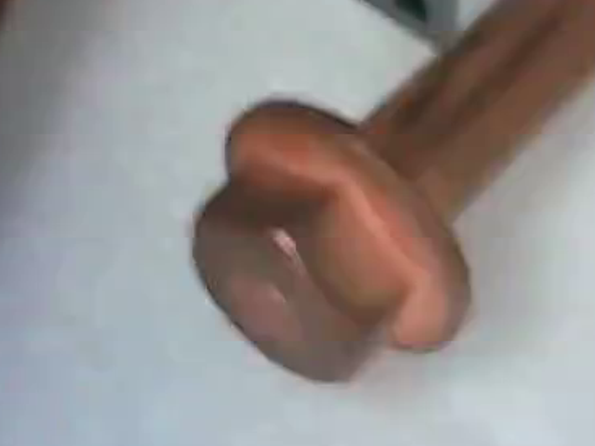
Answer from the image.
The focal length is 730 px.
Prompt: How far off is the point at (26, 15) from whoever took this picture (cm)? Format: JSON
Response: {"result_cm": 13}

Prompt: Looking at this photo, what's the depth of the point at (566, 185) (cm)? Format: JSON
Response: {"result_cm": 13}

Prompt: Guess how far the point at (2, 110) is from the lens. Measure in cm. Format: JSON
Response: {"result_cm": 14}

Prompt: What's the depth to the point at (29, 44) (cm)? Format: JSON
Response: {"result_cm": 13}

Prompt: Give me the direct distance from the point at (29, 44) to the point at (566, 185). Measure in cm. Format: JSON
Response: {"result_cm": 10}

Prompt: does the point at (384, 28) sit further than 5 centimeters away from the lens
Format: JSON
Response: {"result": true}

